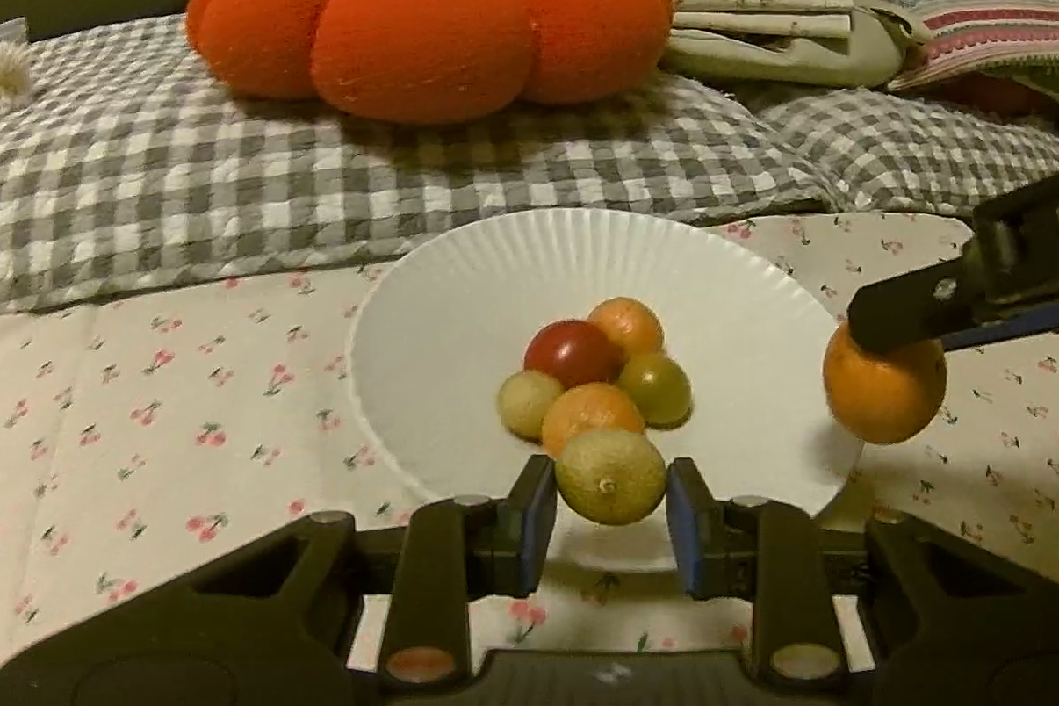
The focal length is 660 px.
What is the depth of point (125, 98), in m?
0.34
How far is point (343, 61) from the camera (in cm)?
30.5
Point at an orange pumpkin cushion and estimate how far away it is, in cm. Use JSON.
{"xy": [443, 18], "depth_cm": 31.6}
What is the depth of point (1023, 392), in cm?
32.5
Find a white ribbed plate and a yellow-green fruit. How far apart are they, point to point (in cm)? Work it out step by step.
White ribbed plate: pixel (447, 324), depth ≈ 27.8 cm
Yellow-green fruit: pixel (652, 379), depth ≈ 26.3 cm
Difference across the image ≈ 9.1 cm
Depth difference = 27.8 − 26.3 = 1.5 cm
Distance = √(difference across the image² + depth difference²) = √(9.1² + 1.5²) = 9.2 cm
